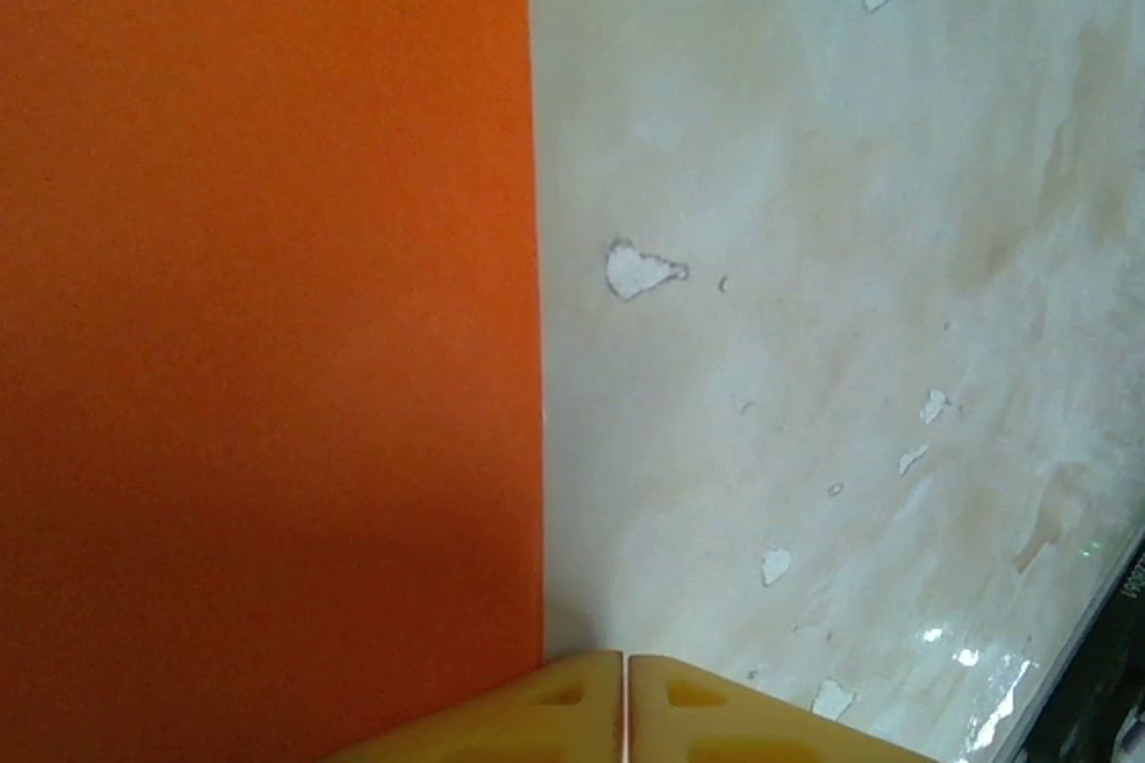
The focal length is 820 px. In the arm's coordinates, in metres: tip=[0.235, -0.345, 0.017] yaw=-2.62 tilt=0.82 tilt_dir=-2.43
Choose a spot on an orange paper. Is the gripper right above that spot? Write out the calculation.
Orange paper: pixel (240, 372)
Where the gripper would land: (609, 685)
Offset right in the image: about -0.037 m
Offset up in the image: about 0.046 m
Image right, in the arm's axes = (cos(yaw), sin(yaw)) = (cos(-2.62), sin(-2.62)) = (-0.867, -0.498)
Image up, in the arm's axes = (-sin(yaw), cos(yaw)) = (0.498, -0.867)
Move = offset right * image right + offset up * image up = -0.037 * (-0.867, -0.498) + 0.046 * (0.498, -0.867) = (0.055, -0.021) m
New position = tip + move = (0.235, -0.345) + (0.055, -0.021) = (0.290, -0.366) m
Distance to move = sqrt(0.055^2 + (-0.021)^2) = 0.059 m
Lined up (within 0.02 m)? 0.059 >= 0.02, so no
